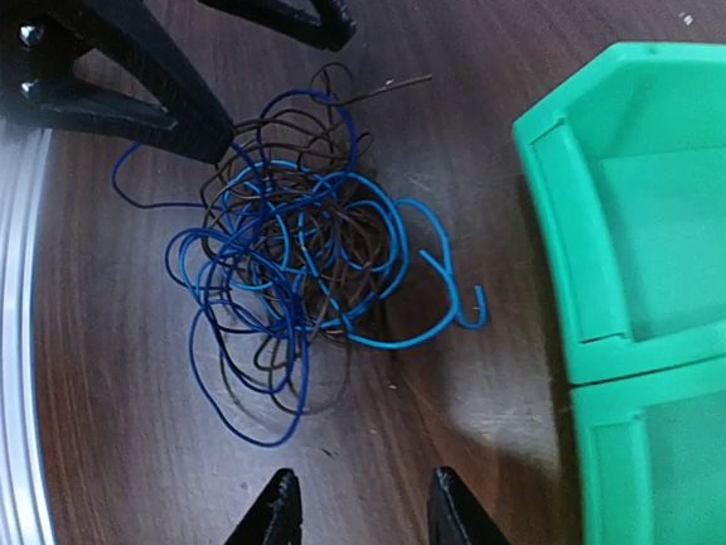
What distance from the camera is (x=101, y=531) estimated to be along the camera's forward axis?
194 millimetres

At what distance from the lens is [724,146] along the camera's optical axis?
0.18 meters

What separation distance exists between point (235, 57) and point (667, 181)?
289 millimetres

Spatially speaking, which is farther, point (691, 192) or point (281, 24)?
point (691, 192)

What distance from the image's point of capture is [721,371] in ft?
0.31

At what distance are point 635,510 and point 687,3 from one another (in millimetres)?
343

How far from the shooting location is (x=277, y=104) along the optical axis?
24.9cm

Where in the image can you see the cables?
(282, 251)

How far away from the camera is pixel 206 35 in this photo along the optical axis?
287mm

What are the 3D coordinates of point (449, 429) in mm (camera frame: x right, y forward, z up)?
(39, 180, -70)

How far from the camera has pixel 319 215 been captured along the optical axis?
21.2cm

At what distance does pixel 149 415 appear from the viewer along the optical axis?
8.23 inches

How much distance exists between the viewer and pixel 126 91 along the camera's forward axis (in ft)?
0.95

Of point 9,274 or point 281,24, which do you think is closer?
point 281,24

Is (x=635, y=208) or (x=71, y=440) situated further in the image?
(x=71, y=440)

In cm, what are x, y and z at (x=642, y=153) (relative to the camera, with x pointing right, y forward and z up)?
(15.1, 19.0, 6.3)

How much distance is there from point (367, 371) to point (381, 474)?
0.05m

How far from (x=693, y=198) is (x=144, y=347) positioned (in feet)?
1.04
